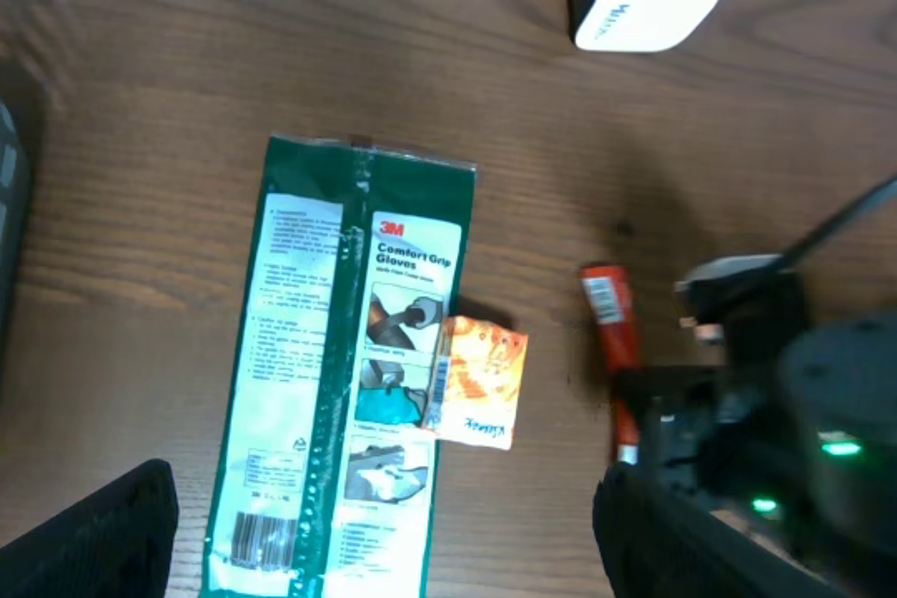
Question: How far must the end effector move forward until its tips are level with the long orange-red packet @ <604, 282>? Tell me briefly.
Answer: 0.270 meters more.

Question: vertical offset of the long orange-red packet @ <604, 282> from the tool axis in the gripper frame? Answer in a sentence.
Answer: You'd move 0.081 meters down.

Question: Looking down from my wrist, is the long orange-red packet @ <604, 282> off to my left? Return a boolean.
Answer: false

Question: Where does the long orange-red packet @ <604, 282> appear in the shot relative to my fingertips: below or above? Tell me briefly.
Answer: In the shot, the long orange-red packet @ <604, 282> is above the fingertips.

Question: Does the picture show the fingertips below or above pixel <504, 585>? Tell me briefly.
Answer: In the picture, the fingertips are above pixel <504, 585>.

